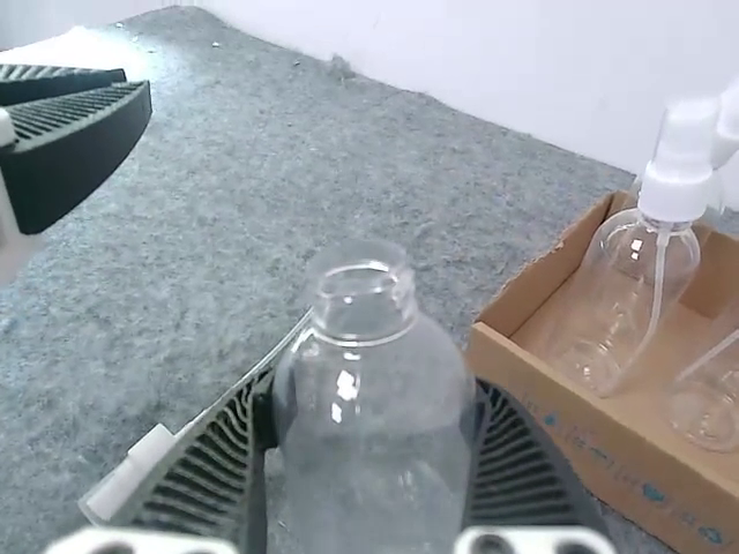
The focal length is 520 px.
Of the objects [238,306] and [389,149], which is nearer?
[238,306]

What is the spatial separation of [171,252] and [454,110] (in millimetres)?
303

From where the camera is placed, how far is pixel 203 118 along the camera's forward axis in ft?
1.522

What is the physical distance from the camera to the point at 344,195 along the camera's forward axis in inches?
15.34

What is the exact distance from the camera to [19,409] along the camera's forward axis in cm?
24.7

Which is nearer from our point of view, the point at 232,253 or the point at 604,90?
the point at 232,253

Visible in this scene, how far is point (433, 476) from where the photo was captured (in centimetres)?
11.5

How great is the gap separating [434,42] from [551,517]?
0.479 m

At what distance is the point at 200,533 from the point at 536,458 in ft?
0.188

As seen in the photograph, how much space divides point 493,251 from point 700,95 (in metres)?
0.196

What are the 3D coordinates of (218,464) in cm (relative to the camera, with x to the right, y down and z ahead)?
(-2.8, 3.3, 9.2)

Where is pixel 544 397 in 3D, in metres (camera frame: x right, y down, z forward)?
(0.070, 0.051, 0.221)

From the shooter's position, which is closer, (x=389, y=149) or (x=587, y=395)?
(x=587, y=395)

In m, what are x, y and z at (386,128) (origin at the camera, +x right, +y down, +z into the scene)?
(0.006, -0.134, 0.469)

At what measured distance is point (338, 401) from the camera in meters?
0.114

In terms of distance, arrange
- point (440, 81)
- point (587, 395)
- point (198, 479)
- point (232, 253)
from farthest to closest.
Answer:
point (440, 81) → point (232, 253) → point (587, 395) → point (198, 479)

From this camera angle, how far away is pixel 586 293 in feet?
0.831

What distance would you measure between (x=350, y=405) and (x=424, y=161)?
13.58 inches

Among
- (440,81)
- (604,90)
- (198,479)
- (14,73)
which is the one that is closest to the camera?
(198,479)

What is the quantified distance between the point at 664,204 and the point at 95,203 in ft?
1.152

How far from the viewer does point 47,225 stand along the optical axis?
0.132 metres

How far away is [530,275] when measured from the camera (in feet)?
0.879

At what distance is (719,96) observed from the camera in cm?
37.2
